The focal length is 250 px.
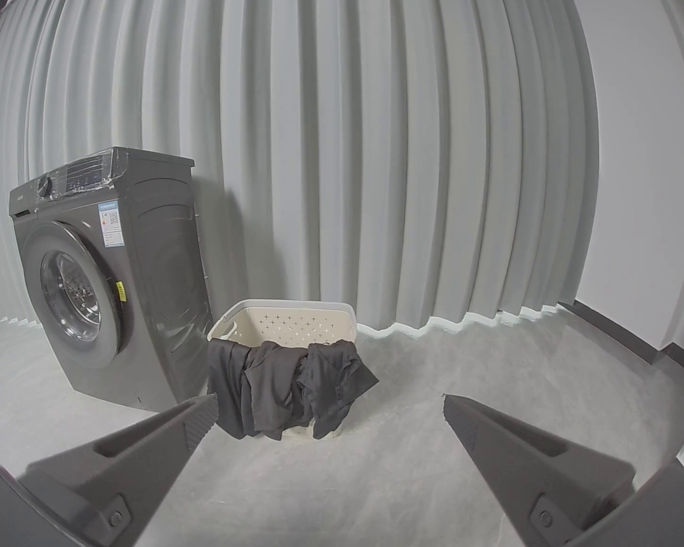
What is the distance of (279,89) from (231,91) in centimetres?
20.0

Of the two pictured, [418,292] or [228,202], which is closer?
[228,202]

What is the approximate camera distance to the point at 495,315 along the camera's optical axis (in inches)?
50.16

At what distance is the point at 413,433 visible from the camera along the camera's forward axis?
66.9 cm

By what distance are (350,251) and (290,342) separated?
1.579ft

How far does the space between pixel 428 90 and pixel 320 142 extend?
0.527 m

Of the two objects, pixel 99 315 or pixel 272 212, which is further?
pixel 272 212

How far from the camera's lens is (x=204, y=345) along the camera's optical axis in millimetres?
849

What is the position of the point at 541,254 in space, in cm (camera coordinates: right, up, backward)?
(116.5, 11.4, -121.6)

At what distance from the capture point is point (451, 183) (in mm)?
1082

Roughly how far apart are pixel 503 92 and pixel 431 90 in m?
0.415

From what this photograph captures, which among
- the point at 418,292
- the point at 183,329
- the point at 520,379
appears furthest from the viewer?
the point at 418,292

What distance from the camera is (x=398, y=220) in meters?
1.069

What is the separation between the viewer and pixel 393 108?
35.17 inches

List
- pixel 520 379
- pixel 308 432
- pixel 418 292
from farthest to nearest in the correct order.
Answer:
pixel 418 292 > pixel 520 379 > pixel 308 432

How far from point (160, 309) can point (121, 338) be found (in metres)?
0.145

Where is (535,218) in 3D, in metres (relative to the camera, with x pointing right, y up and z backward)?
(1.041, 0.293, -1.120)

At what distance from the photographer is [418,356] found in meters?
1.046

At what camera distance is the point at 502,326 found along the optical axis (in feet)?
4.110

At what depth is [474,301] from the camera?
128.5 centimetres

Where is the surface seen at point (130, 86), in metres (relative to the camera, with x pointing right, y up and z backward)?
(-0.955, 0.874, -0.714)

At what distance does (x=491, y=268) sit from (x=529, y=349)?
46.0 centimetres

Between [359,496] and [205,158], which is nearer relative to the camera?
[359,496]
